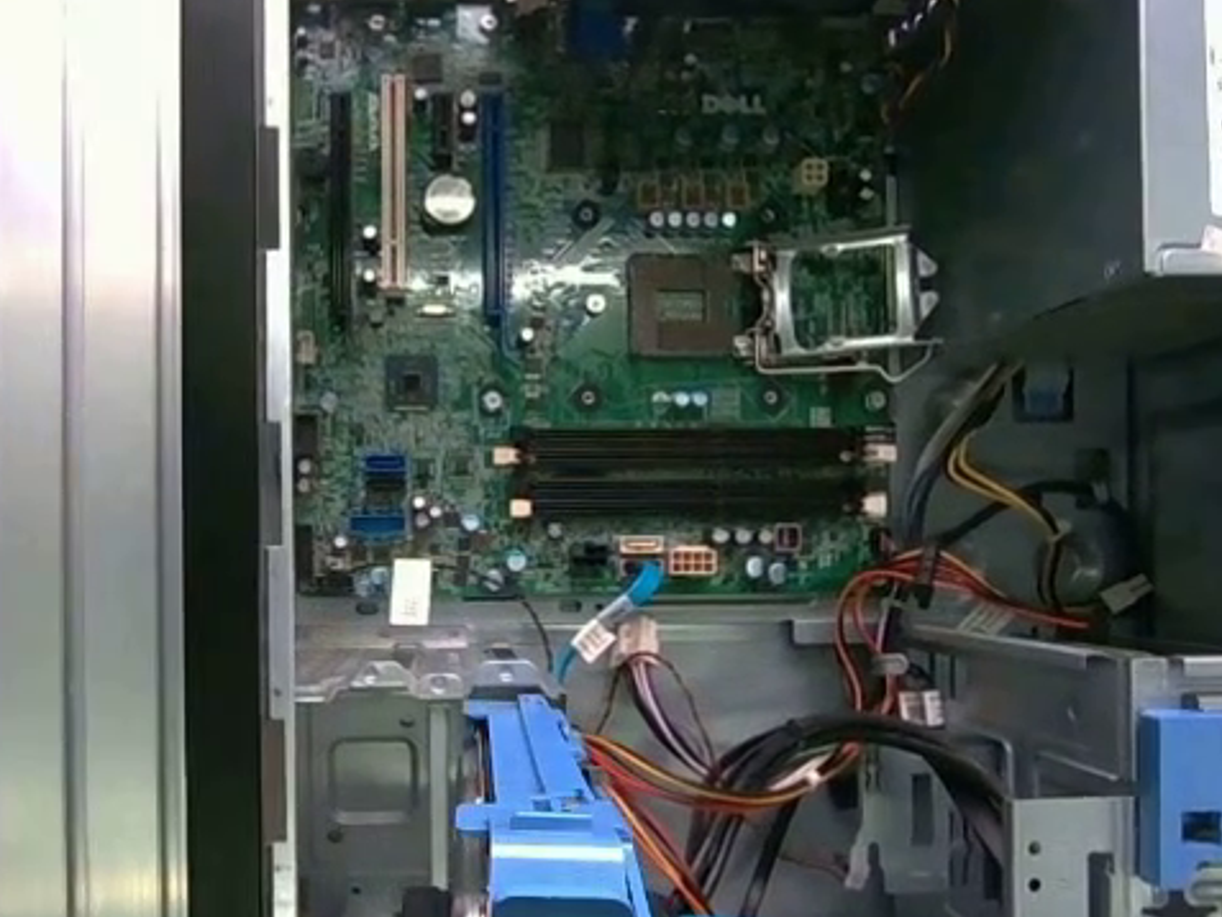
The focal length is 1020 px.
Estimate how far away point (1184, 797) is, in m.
0.261
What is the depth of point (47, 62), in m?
0.426
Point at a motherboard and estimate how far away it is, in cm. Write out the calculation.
Position in the image: (546, 403)
Endpoints: (589, 594), (593, 36)
Apparent span = √((593 − 589)² + (594 − 36)²) = 558 px
Physical span ≈ 22.9 cm
Depth = focal length × physical span ÷ apparent span = 1020 × 22.9 ÷ 558 = 41.9 cm
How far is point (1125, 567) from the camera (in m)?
0.418
